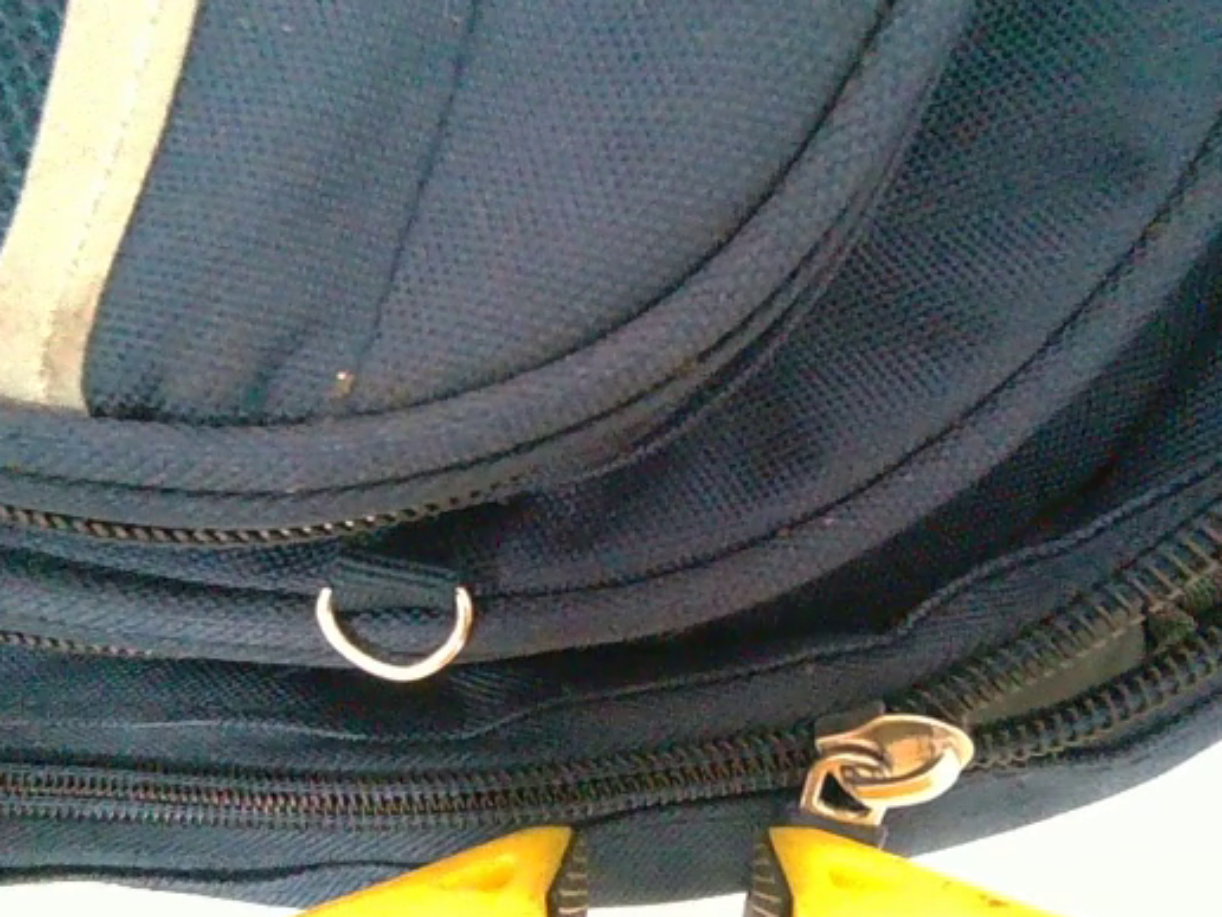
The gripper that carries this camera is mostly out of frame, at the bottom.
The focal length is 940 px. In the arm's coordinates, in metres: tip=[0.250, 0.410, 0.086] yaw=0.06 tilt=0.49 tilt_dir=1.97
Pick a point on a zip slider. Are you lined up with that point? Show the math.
Zip slider: at (884, 759)
Where the gripper would land: (679, 858)
Gap right in the picture ≈ 0.021 m
Gap up in the picture ≈ 0.012 m
Picture right, in the arm's axes = (cos(yaw), sin(yaw)) = (cos(0.06), sin(0.06)) = (0.998, 0.060)
Picture up, in the arm's axes = (-sin(yaw), cos(yaw)) = (-0.060, 0.998)
Move = gap right · picture right + gap up · picture up = 0.021 · (0.998, 0.060) + 0.012 · (-0.060, 0.998) = (0.020, 0.013) m
Goal = tip + move = (0.250, 0.410) + (0.020, 0.013) = (0.270, 0.423) m
Distance to move = √(0.020² + 0.013²) = 0.024 m
Lined up (within 0.02 m)? 0.024 ≥ 0.02, so no
